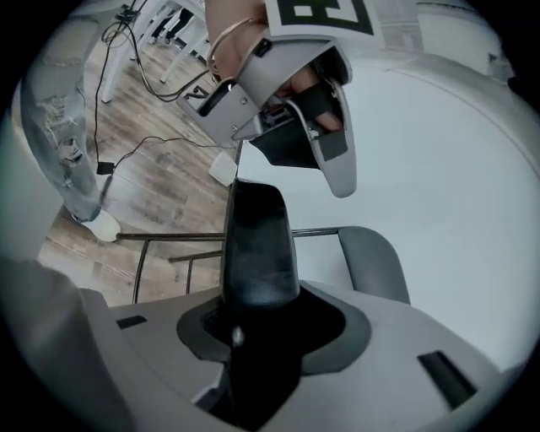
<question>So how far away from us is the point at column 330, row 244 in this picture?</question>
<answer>48.0 centimeters</answer>
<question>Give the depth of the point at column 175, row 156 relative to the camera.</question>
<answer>65.4 centimeters</answer>
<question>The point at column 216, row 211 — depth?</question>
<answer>85.0 centimeters</answer>
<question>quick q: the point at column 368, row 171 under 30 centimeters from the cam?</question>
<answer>no</answer>
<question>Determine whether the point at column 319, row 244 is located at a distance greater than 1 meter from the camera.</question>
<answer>no</answer>
